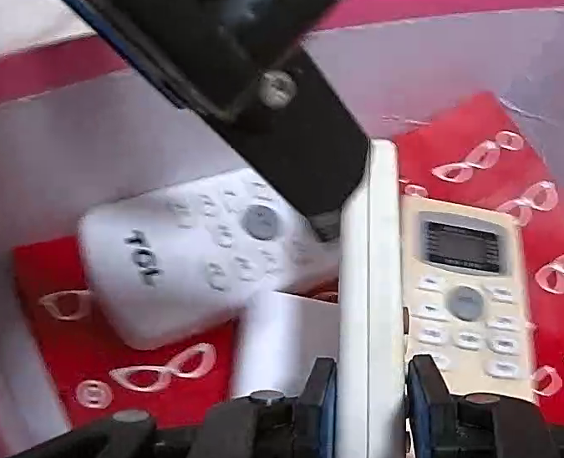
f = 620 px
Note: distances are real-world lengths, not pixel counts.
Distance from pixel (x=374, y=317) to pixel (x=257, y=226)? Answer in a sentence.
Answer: The 3D distance between pixel (x=257, y=226) and pixel (x=374, y=317) comes to 12.4cm.
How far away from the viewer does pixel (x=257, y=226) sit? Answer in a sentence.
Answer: The picture puts pixel (x=257, y=226) at a depth of 25.1cm.
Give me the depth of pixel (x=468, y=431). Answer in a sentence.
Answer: The camera sees pixel (x=468, y=431) at a depth of 9.5cm.
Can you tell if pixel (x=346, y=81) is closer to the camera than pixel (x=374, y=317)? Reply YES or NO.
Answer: NO
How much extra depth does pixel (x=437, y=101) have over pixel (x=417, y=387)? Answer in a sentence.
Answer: With pixel (x=417, y=387) set to zero depth, pixel (x=437, y=101) sits at 18.3cm.
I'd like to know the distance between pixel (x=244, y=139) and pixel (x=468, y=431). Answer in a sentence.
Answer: Measured in 3D, the distance from pixel (x=244, y=139) to pixel (x=468, y=431) is 5.9cm.
